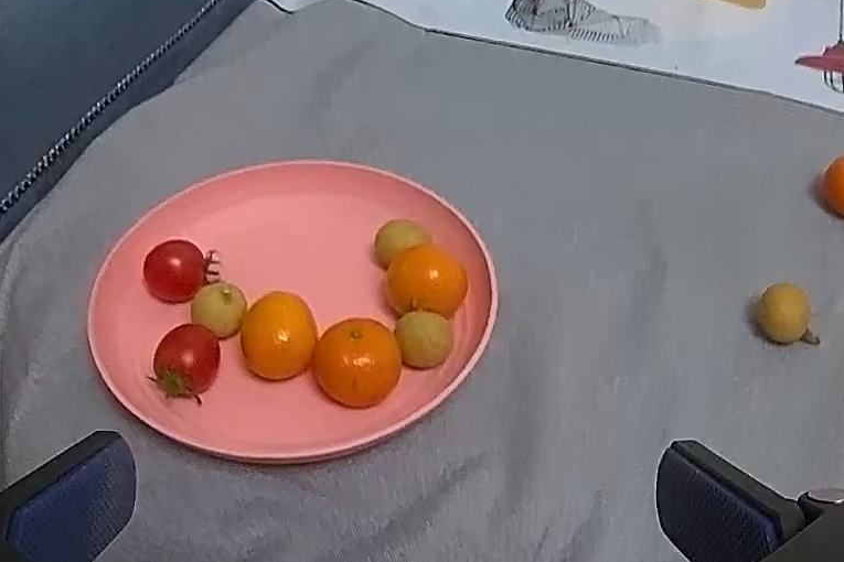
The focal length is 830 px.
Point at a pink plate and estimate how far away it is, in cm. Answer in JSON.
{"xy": [228, 217], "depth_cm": 45.2}
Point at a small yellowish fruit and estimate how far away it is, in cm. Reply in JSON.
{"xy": [783, 313], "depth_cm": 37.9}
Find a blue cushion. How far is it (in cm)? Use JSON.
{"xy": [52, 29], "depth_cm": 45.0}
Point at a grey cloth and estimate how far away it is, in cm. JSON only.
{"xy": [626, 196], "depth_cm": 47.7}
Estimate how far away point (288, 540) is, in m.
0.32
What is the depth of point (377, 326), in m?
0.36
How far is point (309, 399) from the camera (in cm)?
36.8
